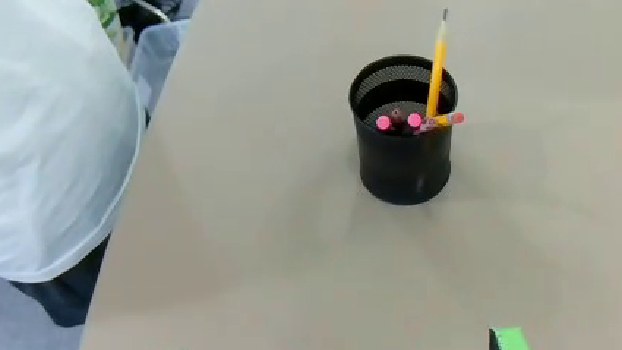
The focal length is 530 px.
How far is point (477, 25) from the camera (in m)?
0.558
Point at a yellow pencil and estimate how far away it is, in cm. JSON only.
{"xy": [436, 79], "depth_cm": 37.6}
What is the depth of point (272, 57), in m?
0.570
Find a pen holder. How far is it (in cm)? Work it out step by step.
Location: (403, 166)
Opposite edges: (391, 58), (413, 204)
Apparent size = √((413 - 391)² + (204 - 58)²) = 148 px
Physical size ≈ 12.5 cm
Distance from the camera = focal length × physical size / apparent size = 530 × 12.5 / 148 = 44.8 cm
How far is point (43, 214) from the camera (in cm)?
52.0
